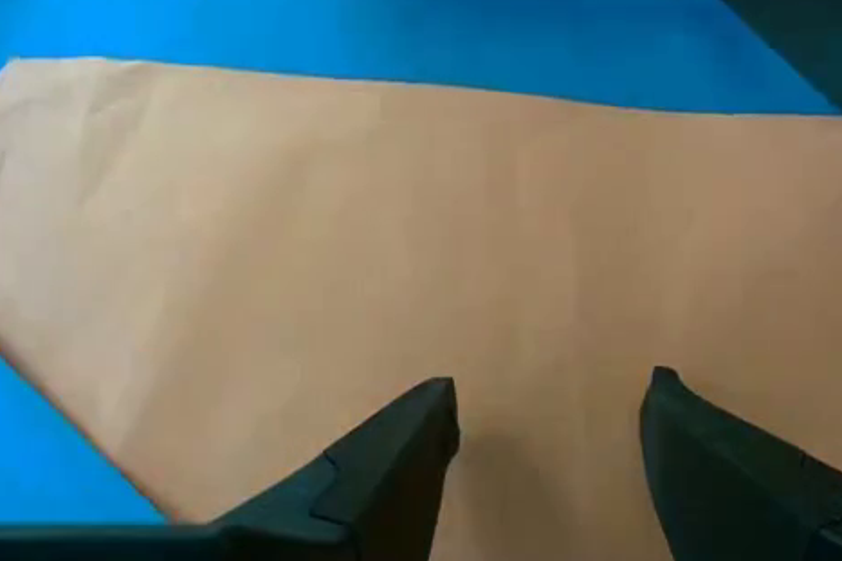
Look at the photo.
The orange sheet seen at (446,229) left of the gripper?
Yes.

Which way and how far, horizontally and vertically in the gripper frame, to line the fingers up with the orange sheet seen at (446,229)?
19 millimeters to the left, then 27 millimeters up.

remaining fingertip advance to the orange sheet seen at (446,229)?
Around 32 millimeters.

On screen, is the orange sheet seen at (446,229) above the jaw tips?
Yes.

